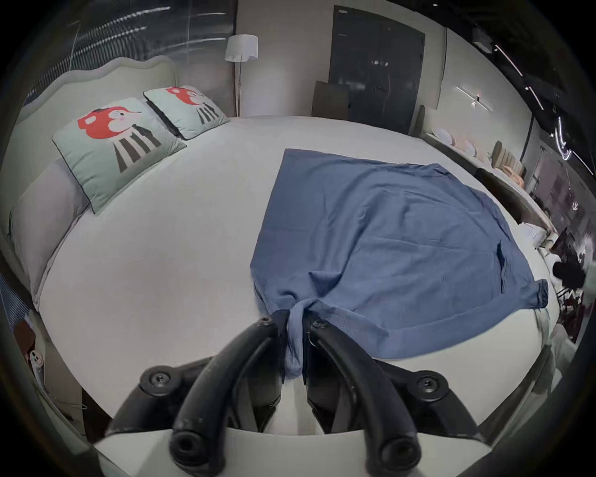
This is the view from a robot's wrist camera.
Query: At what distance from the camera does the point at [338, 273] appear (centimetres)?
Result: 18.4 centimetres.
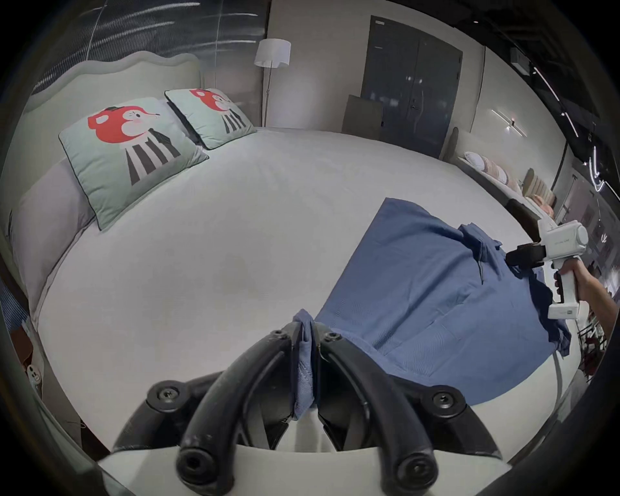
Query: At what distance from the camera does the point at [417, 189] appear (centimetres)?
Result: 46.4 centimetres.
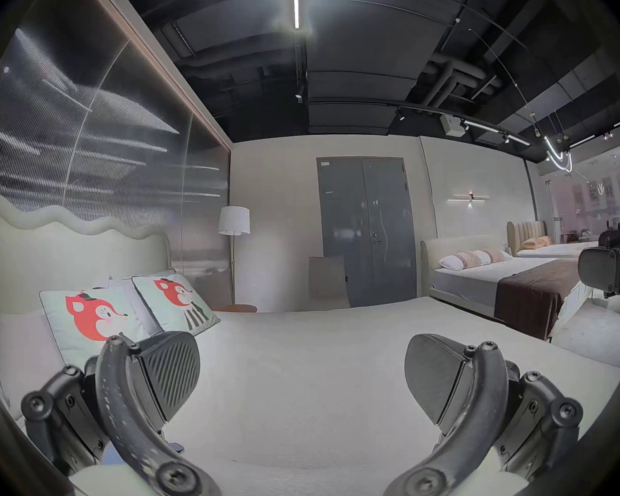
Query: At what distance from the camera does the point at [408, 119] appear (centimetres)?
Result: 296.9 centimetres.
